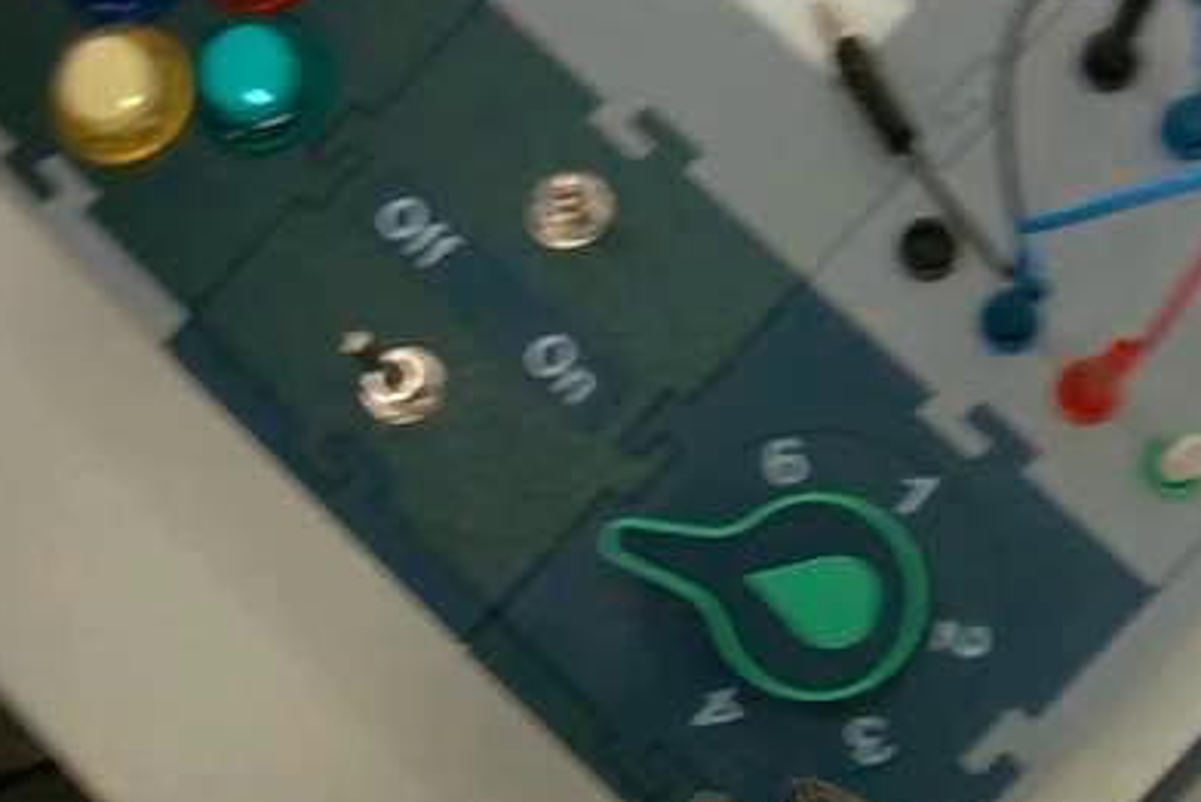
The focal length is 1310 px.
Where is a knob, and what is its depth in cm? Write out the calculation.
Pixel: (787, 594)
Edges: (764, 505), (764, 689)
Apparent size = 689 − 505 = 184 px
True size ≈ 3.7 cm
Distance from the camera = focal length × true size ÷ apparent size = 1310 × 3.7 ÷ 184 = 26.3 cm
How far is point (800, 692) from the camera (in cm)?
25.7
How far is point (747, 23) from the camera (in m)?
0.289
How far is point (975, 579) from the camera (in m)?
0.275
